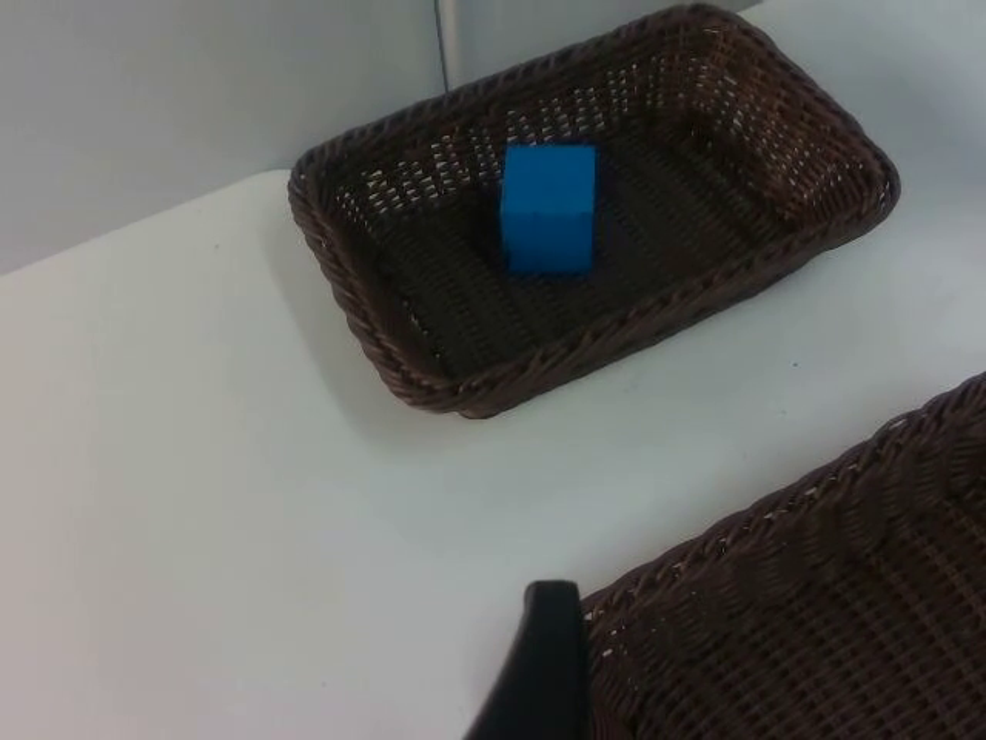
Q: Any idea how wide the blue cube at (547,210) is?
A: 4.8cm
